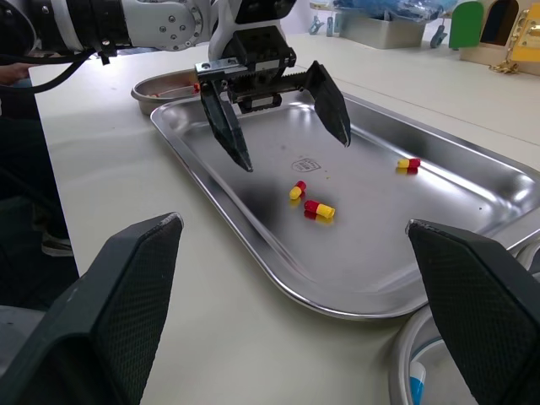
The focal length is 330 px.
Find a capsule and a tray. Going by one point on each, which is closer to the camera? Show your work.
Capsule: pixel (312, 206), depth ≈ 23.7 cm
Tray: pixel (349, 267), depth ≈ 19.5 cm
Comparison: 19.5 < 23.7
Closer to the camera: tray
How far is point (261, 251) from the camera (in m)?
0.176
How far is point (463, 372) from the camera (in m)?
0.075
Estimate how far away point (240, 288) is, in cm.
18.3
